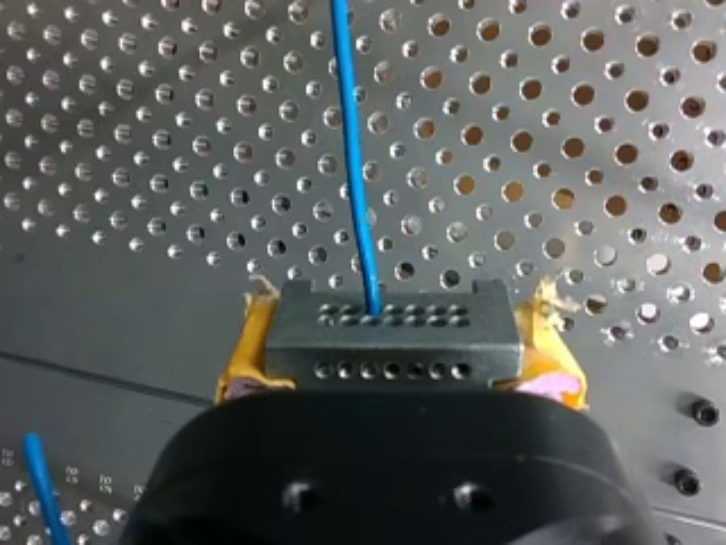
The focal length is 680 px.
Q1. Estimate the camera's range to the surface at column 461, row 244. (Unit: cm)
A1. Maybe 28.1 cm.

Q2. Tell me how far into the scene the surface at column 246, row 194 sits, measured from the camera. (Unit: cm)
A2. About 31.0 cm.

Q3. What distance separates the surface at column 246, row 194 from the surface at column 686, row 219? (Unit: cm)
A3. 18.5 cm

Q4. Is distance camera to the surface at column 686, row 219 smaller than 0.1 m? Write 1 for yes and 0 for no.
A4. 0

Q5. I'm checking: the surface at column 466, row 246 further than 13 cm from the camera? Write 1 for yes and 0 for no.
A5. 1

